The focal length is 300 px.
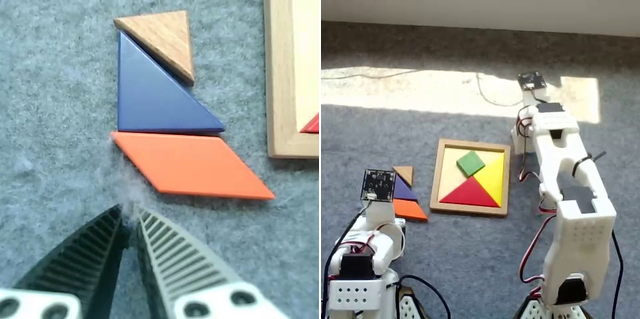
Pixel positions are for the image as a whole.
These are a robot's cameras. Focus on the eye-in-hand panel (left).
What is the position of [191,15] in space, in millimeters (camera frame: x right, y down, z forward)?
(15, -69, 144)

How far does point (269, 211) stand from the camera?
0.132 m

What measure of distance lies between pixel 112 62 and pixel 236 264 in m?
0.107

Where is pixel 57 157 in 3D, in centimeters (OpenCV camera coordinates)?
(-4.7, -0.1, 13.7)

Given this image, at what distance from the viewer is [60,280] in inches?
3.31

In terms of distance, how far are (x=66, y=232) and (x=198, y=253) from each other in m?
0.066

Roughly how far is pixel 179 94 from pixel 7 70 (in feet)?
0.274

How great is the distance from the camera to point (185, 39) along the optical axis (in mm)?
133

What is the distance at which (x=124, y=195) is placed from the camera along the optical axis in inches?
5.27

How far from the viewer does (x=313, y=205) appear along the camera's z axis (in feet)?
0.435

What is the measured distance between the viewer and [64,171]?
136 millimetres

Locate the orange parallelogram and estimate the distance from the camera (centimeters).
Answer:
(191, 165), 12.6 centimeters

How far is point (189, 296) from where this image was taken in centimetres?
7.5

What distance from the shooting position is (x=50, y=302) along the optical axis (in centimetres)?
7.1

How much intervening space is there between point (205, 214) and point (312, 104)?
67 millimetres
